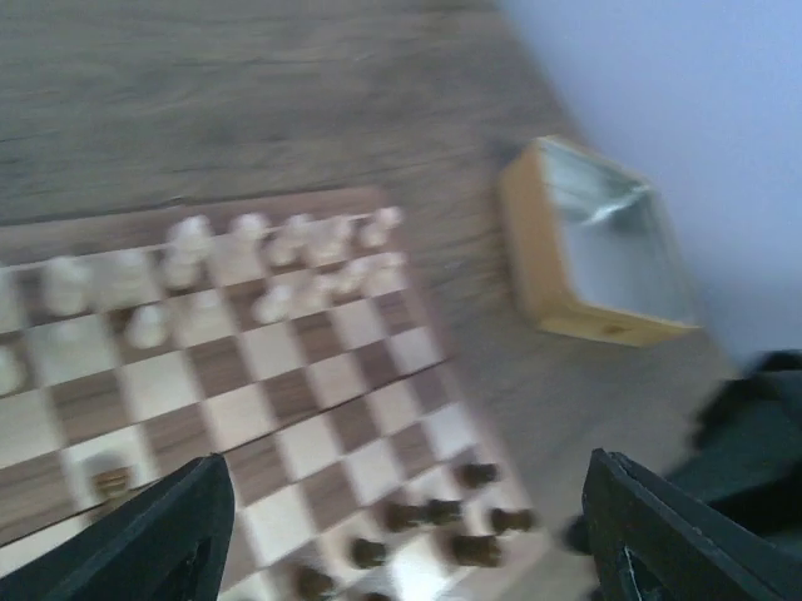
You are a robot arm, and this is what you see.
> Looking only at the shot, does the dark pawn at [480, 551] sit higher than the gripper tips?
No.
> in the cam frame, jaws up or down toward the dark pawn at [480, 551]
Down, toward the dark pawn at [480, 551].
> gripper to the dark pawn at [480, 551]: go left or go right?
Going by the photo, right.
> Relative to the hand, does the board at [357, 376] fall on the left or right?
From what I can see, left.
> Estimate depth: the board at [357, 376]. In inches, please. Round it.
It's about 12 inches away.
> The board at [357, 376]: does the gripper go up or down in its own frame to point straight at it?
Move the gripper down.
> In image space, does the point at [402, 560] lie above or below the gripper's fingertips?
The point at [402, 560] appears below the gripper's fingertips in the image.
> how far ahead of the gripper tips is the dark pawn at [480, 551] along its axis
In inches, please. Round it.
5 inches from the fingertips.
